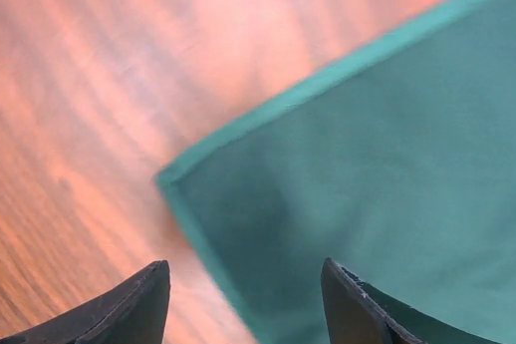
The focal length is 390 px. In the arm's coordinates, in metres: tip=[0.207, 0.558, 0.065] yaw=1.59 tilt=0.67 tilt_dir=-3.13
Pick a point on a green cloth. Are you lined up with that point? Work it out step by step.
Green cloth: pixel (404, 166)
Spot straight below the gripper: (245, 241)
Gap right in the picture ≈ 0.073 m
Gap up in the picture ≈ 0.036 m
Picture right, in the arm's axes = (cos(yaw), sin(yaw)) = (cos(1.59), sin(1.59)) = (-0.019, 1.000)
Picture up, in the arm's axes = (-sin(yaw), cos(yaw)) = (-1.000, -0.019)
Move = gap right * picture right + gap up * picture up = 0.073 * (-0.019, 1.000) + 0.036 * (-1.000, -0.019) = (-0.037, 0.072) m
Goal = tip + move = (0.207, 0.558) + (-0.037, 0.072) = (0.170, 0.630) m
Length of the move = sqrt((-0.037)^2 + 0.072^2) = 0.081 m
Lined up (within 0.02 m)? 0.081 >= 0.02, so no
